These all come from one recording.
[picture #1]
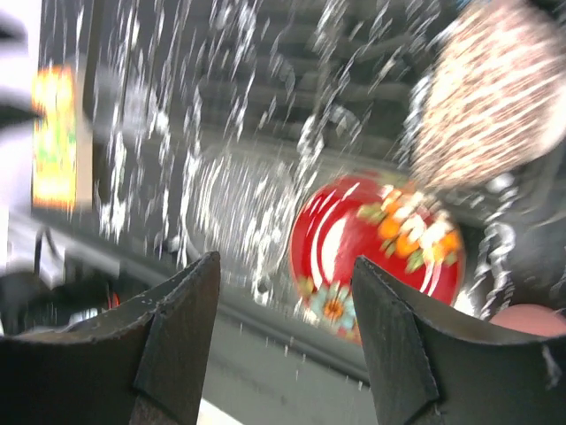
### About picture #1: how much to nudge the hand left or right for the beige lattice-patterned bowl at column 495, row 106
Estimate: 5.8 in right.

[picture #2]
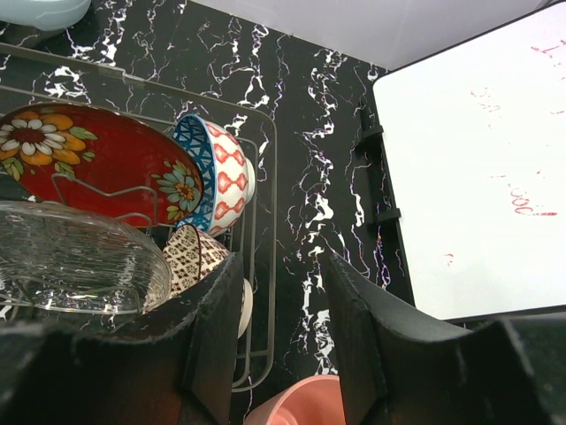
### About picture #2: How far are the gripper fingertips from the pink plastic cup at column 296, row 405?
The fingertips are 5.8 in from the pink plastic cup at column 296, row 405.

